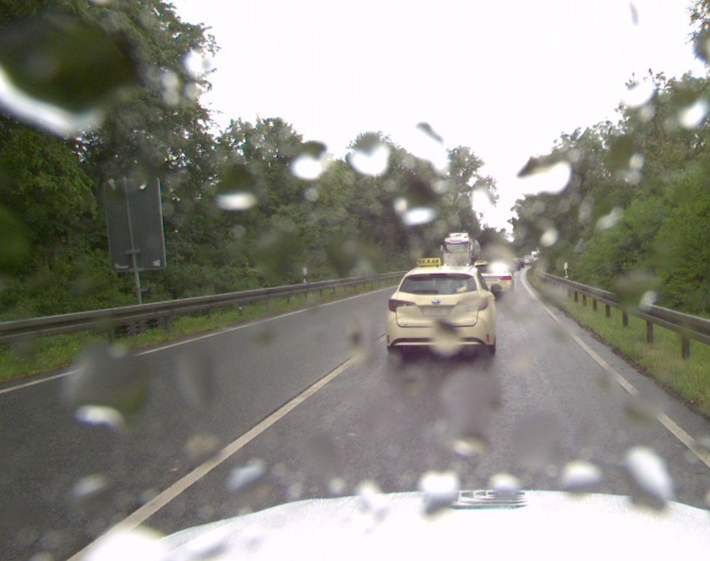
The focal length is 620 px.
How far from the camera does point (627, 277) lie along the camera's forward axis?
2360 cm

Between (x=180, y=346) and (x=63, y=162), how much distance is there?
520 centimetres

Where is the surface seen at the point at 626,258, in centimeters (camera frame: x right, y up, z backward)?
(1085, 85, -2327)

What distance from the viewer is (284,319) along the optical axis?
17.6m

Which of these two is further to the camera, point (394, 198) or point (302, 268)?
point (394, 198)

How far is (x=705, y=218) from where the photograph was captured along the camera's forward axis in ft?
52.8

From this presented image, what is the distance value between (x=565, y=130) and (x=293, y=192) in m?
24.7

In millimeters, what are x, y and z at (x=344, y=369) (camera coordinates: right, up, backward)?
(-84, -1245, -9178)

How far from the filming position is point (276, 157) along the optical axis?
39.7 m

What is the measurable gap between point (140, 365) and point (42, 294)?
5626 millimetres

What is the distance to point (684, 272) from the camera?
16.5 m

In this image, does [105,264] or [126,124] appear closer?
[126,124]

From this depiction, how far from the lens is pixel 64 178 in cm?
1439

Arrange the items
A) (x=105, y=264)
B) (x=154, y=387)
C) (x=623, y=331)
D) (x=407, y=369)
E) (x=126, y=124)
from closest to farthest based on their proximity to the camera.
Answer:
(x=154, y=387) → (x=407, y=369) → (x=623, y=331) → (x=126, y=124) → (x=105, y=264)

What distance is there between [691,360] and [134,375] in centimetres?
756

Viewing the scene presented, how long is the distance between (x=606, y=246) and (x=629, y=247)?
95 centimetres

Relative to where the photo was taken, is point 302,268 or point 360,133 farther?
point 360,133

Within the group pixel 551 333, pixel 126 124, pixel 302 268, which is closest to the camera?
pixel 551 333

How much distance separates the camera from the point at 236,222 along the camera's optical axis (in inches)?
1087

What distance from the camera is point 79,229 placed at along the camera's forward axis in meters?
17.7

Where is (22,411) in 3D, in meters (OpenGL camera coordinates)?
(-3.41, -1.35, -7.42)

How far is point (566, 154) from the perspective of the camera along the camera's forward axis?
4840 cm

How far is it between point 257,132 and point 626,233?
2215 centimetres
